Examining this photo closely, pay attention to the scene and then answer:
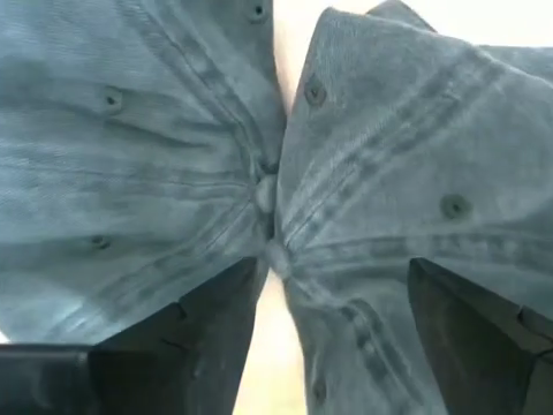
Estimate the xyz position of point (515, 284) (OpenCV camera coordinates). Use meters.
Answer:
(0.083, 0.027, 0.126)

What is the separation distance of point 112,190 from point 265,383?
0.112 meters

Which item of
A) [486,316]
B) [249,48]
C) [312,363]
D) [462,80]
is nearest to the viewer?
[486,316]

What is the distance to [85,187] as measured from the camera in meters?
0.134

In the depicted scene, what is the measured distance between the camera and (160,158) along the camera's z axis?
0.140 metres

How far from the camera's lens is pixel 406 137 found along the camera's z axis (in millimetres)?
126

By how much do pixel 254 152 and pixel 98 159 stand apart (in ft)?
0.187

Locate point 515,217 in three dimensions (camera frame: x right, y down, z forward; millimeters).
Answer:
(82, 3, 124)

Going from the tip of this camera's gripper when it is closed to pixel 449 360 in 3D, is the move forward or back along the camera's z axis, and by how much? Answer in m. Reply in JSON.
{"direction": "back", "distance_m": 0.039}

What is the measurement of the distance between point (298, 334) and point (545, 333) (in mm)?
116

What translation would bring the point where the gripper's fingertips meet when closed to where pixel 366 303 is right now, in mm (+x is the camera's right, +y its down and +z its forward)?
(21, 17, 35)

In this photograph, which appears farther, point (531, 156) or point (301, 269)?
point (301, 269)

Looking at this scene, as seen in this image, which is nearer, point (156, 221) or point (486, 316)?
point (486, 316)

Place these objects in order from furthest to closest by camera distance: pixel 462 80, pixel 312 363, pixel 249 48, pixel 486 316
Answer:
1. pixel 312 363
2. pixel 249 48
3. pixel 462 80
4. pixel 486 316

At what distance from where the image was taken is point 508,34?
0.535ft

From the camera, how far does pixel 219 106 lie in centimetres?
13.8

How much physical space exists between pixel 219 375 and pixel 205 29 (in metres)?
0.105

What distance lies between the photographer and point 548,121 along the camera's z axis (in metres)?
0.115

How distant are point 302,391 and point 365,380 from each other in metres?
0.042

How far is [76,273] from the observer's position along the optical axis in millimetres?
145

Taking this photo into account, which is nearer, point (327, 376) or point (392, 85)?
point (392, 85)

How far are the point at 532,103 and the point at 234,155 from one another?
10.5cm

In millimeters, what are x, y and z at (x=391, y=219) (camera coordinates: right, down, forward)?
(42, 4, 136)

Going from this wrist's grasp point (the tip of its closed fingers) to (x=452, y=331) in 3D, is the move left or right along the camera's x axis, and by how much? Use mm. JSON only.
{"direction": "right", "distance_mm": 19}

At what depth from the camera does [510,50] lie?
0.153 meters

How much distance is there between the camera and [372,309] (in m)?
0.143

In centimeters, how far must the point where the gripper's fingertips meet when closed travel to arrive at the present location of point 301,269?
4.3
